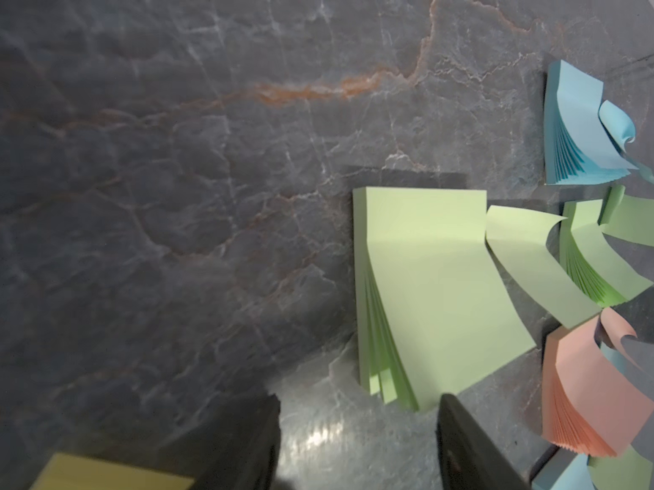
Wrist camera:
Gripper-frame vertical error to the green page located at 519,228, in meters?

Up by 0.021 meters

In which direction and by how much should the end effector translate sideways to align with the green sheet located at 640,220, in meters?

Right by 0.267 meters

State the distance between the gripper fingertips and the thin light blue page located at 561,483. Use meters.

0.215 meters

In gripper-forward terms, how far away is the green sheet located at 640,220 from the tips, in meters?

0.184 meters

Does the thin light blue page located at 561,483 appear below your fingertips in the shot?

Yes

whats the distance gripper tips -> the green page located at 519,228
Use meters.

0.144 meters

